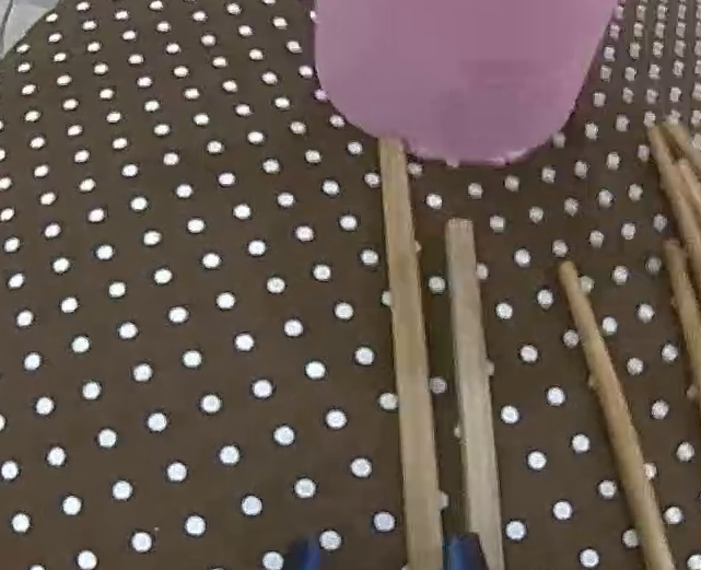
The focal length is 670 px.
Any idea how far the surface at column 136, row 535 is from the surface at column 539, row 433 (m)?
0.089

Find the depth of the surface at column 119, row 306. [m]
0.153

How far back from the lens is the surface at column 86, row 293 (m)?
0.155

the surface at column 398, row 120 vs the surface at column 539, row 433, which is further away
surface at column 398, row 120

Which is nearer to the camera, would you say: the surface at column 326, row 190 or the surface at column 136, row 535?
surface at column 136, row 535

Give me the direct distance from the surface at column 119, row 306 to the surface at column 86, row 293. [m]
0.010

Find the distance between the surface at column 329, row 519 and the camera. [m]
0.129

